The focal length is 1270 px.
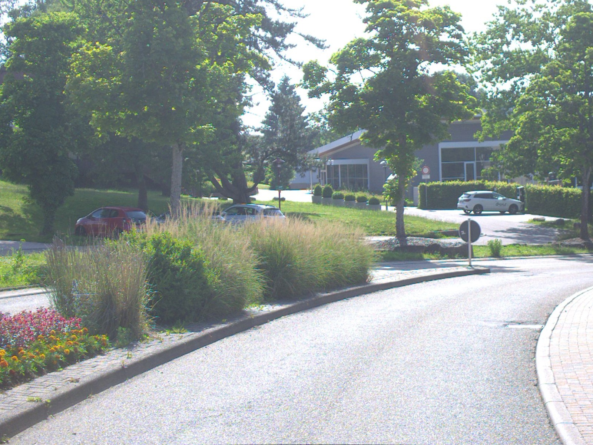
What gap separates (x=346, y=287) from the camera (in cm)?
2208

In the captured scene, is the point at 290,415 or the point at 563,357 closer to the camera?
the point at 290,415

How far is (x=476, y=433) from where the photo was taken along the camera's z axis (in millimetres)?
8551

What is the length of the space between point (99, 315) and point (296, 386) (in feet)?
10.2

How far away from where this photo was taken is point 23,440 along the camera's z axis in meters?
8.32

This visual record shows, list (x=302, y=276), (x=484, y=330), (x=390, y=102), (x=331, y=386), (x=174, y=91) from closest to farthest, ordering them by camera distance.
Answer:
(x=331, y=386), (x=484, y=330), (x=302, y=276), (x=174, y=91), (x=390, y=102)

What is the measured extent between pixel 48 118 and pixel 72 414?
43464 millimetres

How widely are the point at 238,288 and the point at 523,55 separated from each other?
61895mm

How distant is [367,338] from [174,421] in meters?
6.10

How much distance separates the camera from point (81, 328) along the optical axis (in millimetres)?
11738

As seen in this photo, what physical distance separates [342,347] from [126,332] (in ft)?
8.38

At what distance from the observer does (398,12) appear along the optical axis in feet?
145

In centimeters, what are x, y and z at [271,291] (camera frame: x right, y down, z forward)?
(-33, 90, 1655)

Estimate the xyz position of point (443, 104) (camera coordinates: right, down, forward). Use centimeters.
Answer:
(521, -414, 4490)

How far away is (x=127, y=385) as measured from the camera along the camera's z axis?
10.8 metres

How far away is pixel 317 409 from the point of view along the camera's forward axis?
965cm

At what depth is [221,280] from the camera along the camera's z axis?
1513cm

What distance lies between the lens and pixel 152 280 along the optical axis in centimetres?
1323

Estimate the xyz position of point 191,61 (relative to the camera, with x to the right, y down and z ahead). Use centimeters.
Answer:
(-244, -371, 2938)

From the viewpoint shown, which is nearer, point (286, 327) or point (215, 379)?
point (215, 379)

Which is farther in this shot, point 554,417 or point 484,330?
point 484,330

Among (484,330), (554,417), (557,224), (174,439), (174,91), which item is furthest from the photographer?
(557,224)

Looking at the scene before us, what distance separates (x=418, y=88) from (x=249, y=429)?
1382 inches
